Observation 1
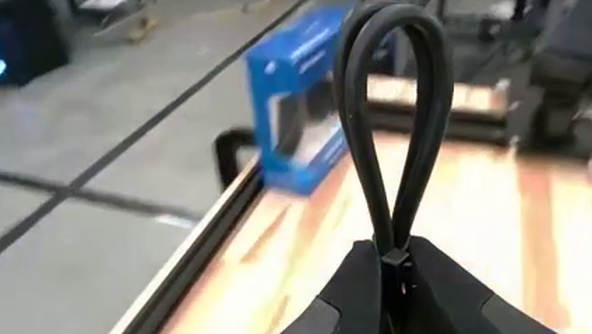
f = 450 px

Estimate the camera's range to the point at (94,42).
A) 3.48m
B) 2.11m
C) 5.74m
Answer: A
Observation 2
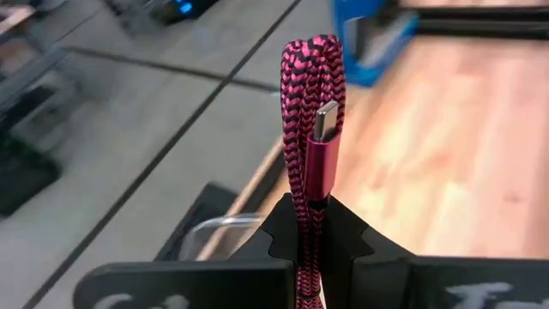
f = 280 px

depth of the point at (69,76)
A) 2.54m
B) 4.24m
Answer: A
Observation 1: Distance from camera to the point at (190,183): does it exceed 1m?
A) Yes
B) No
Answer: A
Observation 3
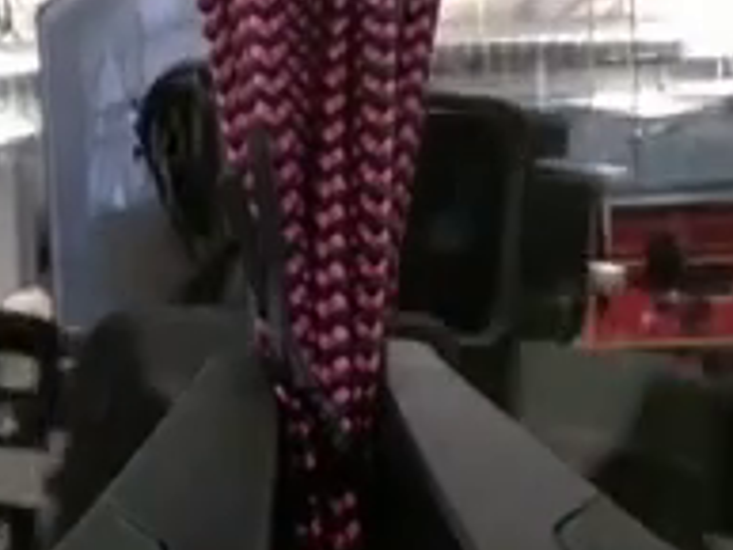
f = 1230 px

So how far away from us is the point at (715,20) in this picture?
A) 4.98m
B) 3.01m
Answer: A
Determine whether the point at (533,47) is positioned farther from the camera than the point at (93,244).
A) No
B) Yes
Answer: B
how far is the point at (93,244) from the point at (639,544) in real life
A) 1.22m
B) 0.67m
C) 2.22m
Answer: A
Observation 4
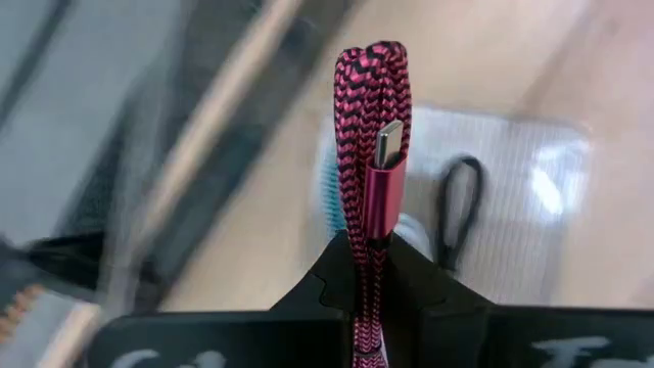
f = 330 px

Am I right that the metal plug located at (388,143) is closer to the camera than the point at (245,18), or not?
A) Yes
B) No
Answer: A
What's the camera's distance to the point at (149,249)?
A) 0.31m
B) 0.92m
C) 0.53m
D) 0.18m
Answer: D
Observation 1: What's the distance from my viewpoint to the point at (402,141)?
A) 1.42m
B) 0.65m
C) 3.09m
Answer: B
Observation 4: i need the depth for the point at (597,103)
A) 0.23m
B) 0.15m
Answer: B
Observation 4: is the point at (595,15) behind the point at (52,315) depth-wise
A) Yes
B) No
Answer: B
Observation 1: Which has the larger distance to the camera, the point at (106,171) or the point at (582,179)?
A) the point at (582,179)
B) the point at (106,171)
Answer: B
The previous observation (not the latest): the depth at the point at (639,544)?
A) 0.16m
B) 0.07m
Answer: B
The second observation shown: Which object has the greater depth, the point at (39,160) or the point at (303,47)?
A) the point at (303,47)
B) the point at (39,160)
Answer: B
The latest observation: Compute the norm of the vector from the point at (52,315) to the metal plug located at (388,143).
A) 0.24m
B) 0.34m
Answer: A
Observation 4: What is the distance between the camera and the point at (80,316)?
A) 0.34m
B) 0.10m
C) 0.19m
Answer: C
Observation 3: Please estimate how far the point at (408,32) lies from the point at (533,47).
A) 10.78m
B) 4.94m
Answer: B
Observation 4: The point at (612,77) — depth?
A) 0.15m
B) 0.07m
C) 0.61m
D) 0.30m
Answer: A
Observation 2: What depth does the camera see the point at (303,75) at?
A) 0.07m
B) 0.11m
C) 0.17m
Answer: A
